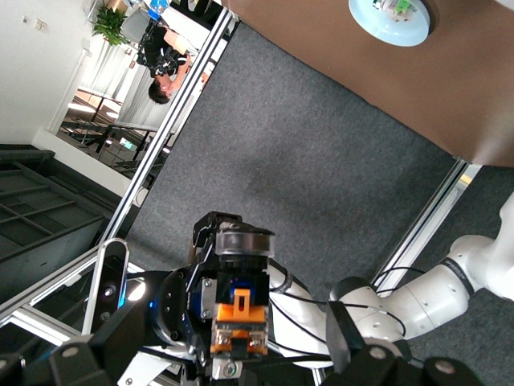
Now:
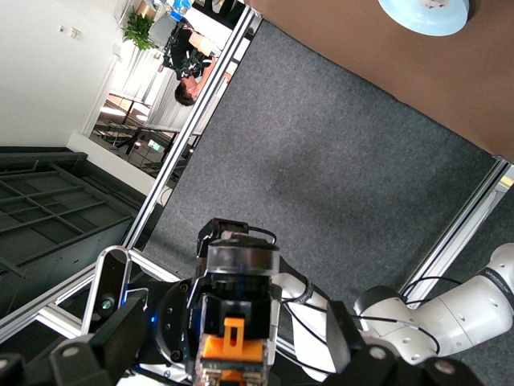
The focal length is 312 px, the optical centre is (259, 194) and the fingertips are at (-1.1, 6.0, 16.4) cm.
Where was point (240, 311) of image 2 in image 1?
[246, 284]
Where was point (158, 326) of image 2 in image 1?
[158, 309]
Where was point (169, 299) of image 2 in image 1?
[168, 285]
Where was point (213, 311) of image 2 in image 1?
[223, 285]
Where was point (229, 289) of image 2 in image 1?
[235, 266]
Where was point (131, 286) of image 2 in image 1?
[129, 276]
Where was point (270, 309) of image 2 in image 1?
[268, 282]
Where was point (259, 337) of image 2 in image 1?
[262, 304]
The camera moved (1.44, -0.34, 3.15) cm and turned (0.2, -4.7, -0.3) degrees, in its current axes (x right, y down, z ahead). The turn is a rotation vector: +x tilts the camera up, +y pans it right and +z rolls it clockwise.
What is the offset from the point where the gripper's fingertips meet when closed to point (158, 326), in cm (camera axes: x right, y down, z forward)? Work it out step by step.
Same point in image 1: (158, 309)
Lens distortion: small
Without the rotation = (158, 309) rotated by (-0.2, 4.7, 0.3) degrees = (185, 307)
Disparity in x = 185 - 158 = 27 px
Pixels from centre = 185 - 259 = -74 px
Depth = (focal length · move right - pixels from centre · move ahead) / disparity = (312 · 1.44 - (-74) · 3.15) / 27 = (449.28 - (-233.1)) / 27 = 682.38 / 27 = 25.3 cm
Right of the camera = (x - centre x) · depth / focal length = (158 - 259) · 25.3 / 312 = -8.2 cm
Down from the camera = (y - centre y) · depth / focal length = (326 - 194) · 25.3 / 312 = 10.7 cm
Offset = (right, down, depth) - fingertips = (-8.2, 10.7, 25.3) - (-1.1, 6.0, 16.4) = (-7.1, 4.7, 8.9) cm
Would the fingertips close on that exact spot? no
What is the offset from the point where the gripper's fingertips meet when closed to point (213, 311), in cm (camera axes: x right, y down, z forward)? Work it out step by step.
Same point in image 1: (223, 285)
Lens distortion: small
Without the rotation = (223, 285) rotated by (-0.2, 4.7, 0.3) degrees = (248, 286)
Disparity in x = 248 - 213 = 35 px
Pixels from centre = 248 - 259 = -11 px
Depth = (focal length · move right - pixels from centre · move ahead) / disparity = (312 · 1.44 - (-11) · 3.15) / 35 = (449.28 - (-34.65)) / 35 = 483.93 / 35 = 13.8 cm
Right of the camera = (x - centre x) · depth / focal length = (213 - 259) · 13.8 / 312 = -2.0 cm
Down from the camera = (y - centre y) · depth / focal length = (311 - 194) · 13.8 / 312 = 5.2 cm
Offset = (right, down, depth) - fingertips = (-2.0, 5.2, 13.8) - (-1.1, 6.0, 16.4) = (-0.9, -0.8, -2.6) cm
Would the fingertips close on that exact spot? maybe
